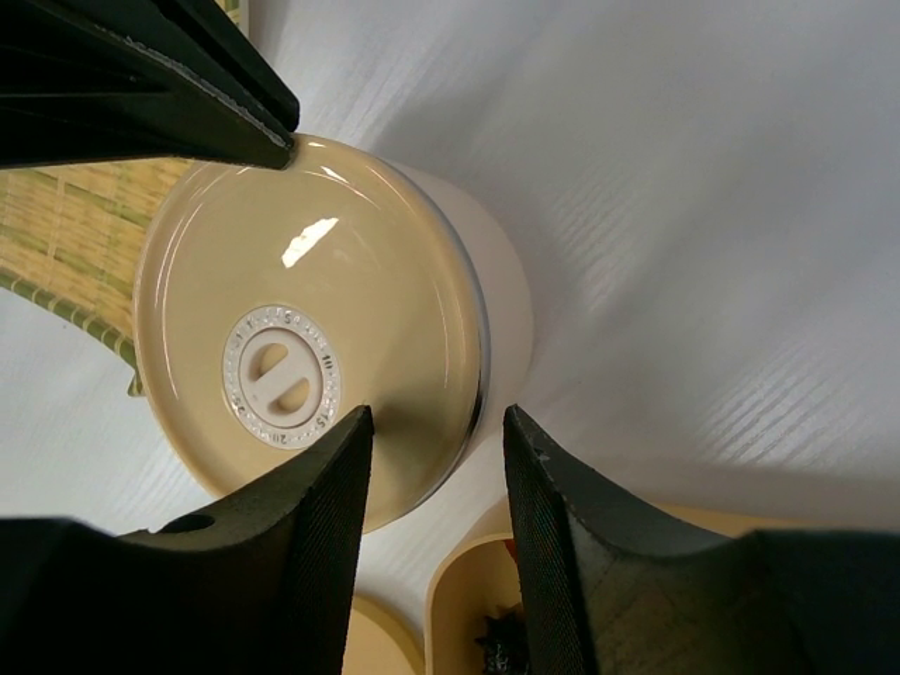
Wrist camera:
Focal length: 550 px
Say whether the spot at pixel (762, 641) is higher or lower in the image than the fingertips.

In the image, the spot at pixel (762, 641) appears lower than the fingertips.

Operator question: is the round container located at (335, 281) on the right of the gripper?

no

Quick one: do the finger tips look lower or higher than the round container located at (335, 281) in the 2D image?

In the 2D image, the finger tips appear lower than the round container located at (335, 281).

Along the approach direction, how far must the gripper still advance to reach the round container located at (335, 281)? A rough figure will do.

25 millimetres from the fingertips.

